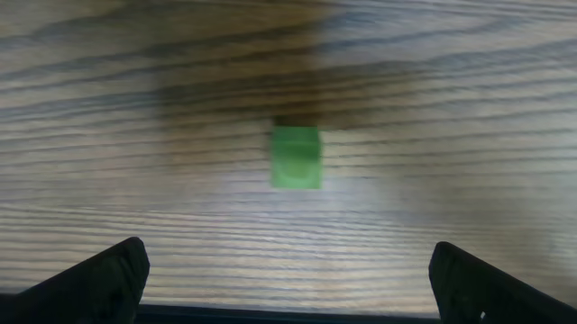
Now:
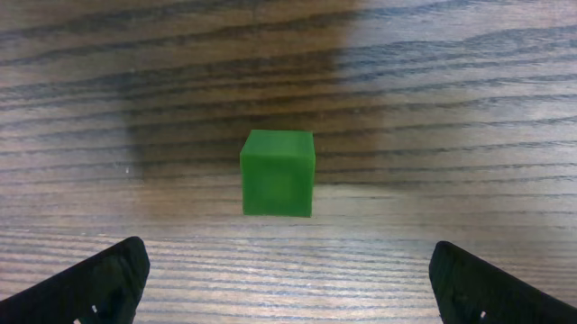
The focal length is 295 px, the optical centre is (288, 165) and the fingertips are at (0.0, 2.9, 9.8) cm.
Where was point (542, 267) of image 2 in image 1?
[499, 232]
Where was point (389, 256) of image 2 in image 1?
[380, 225]
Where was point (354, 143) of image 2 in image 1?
[350, 135]
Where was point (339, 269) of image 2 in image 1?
[340, 236]
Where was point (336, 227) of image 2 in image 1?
[337, 201]
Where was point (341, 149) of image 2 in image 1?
[341, 140]
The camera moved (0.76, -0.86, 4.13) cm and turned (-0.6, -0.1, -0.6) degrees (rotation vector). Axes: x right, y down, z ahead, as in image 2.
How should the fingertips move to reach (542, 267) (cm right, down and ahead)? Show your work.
In image 1: (499, 232)
Lens distortion: small
With the camera's turn undone = (499, 232) rotated by (0.6, 0.1, 0.6) degrees = (499, 231)
Disparity in x = 499 - 542 = -43 px
Pixels from centre = 499 - 288 = 211 px
Depth = (focal length * move right - pixels from centre * move ahead) / disparity = (295 * 0.76 - 211 * 4.13) / (-43) = (224.2 - 871.43) / (-43) = -647.23 / (-43) = 15.1 cm
Right of the camera = (x - centre x) * depth / focal length = (542 - 288) * 15.1 / 295 = 13.0 cm
Down from the camera = (y - centre y) * depth / focal length = (267 - 165) * 15.1 / 295 = 5.2 cm
From the fingertips = (right, down, depth) - fingertips = (13.0, 5.2, 15.1) - (0.0, 2.9, 9.8) = (13.0, 2.3, 5.3) cm
Between the fingers? no
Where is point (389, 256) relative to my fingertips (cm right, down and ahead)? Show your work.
In image 1: (380, 225)
Lens distortion: small
With the camera's turn undone = (380, 225) rotated by (0.6, 0.1, 0.6) degrees = (380, 223)
Disparity in y = 223 - 256 = -33 px
Pixels from centre = 223 - 165 = 58 px
Depth = (focal length * move down - pixels from centre * move ahead) / disparity = (295 * (-0.86) - 58 * 4.13) / (-33) = (-253.7 - 239.54) / (-33) = -493.24 / (-33) = 14.9 cm
Right of the camera = (x - centre x) * depth / focal length = (389 - 288) * 14.9 / 295 = 5.1 cm
Down from the camera = (y - centre y) * depth / focal length = (256 - 165) * 14.9 / 295 = 4.6 cm
From the fingertips = (right, down, depth) - fingertips = (5.1, 4.6, 14.9) - (0.0, 2.9, 9.8) = (5.1, 1.7, 5.1) cm
Between the fingers? no
